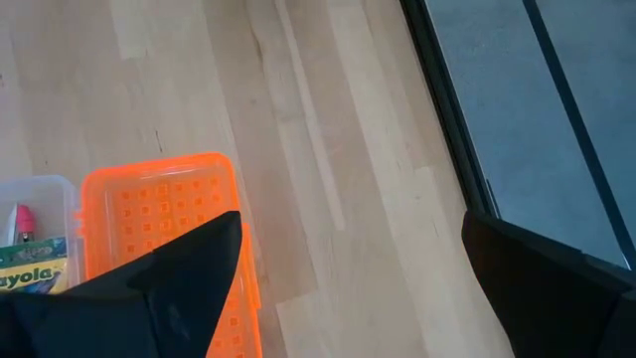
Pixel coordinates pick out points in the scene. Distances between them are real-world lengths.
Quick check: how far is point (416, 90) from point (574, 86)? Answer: About 1634 millimeters, straight-line.
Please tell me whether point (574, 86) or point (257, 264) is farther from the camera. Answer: I'd go with point (574, 86).
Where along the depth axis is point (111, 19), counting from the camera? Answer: Maybe 343 millimeters.
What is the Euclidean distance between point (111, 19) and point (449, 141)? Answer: 398 millimeters
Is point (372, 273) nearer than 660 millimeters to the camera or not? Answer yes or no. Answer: yes
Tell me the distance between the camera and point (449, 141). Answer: Looks like 390 millimeters.
